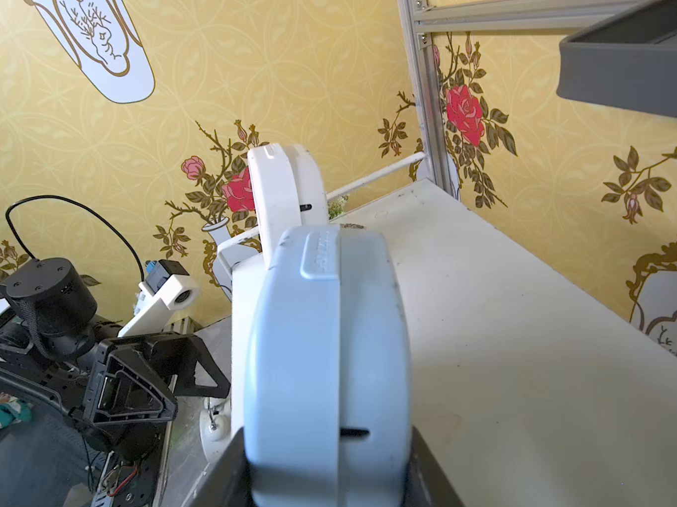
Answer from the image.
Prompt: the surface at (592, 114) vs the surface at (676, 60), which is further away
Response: surface at (592, 114)

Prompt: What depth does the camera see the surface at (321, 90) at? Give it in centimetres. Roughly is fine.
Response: 71

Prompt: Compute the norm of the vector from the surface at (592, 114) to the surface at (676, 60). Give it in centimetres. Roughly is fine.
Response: 29

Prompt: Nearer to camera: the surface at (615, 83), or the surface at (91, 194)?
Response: surface at (615, 83)

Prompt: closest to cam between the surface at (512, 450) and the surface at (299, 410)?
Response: surface at (299, 410)

